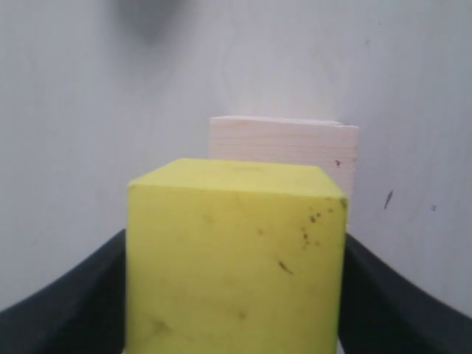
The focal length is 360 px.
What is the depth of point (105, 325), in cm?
8.6
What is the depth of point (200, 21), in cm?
26.9
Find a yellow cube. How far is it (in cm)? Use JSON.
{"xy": [234, 243], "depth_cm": 9.4}
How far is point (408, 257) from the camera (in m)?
0.273
